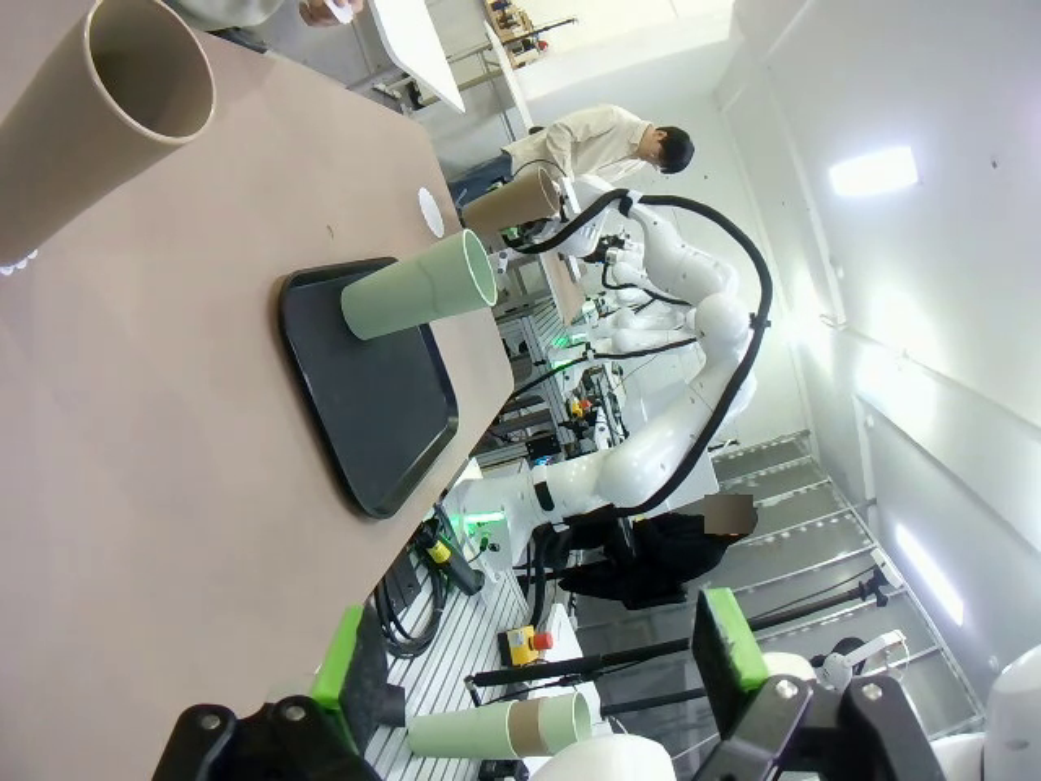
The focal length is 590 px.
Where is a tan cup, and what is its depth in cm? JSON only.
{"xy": [95, 147], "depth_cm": 18.2}
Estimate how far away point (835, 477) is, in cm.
474.7
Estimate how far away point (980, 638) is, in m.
2.28
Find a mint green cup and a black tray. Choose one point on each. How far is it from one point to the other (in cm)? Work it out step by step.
Mint green cup: pixel (439, 283), depth ≈ 58.7 cm
Black tray: pixel (378, 394), depth ≈ 65.8 cm
Offset across the image ≈ 13.8 cm
Depth offset = 65.8 − 58.7 = 7.1 cm
Straight-line distance = √(offset across the image² + depth offset²) = √(13.8² + 7.1²) = 15.5 cm
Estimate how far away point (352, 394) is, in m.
0.60
